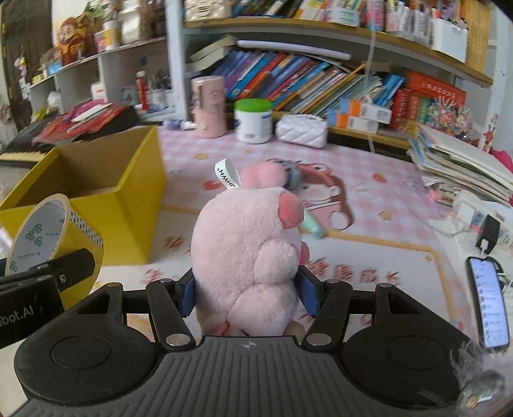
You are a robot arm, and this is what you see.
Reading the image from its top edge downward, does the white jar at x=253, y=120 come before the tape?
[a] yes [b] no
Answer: [a] yes
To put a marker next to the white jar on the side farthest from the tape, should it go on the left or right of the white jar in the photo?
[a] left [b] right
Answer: [b] right
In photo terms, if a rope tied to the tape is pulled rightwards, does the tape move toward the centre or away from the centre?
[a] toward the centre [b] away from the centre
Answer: [a] toward the centre
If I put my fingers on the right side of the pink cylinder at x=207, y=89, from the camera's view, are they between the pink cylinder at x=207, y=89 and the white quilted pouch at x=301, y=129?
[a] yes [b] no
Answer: [a] yes
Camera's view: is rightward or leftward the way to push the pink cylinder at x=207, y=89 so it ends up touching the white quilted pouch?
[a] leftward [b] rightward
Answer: [b] rightward
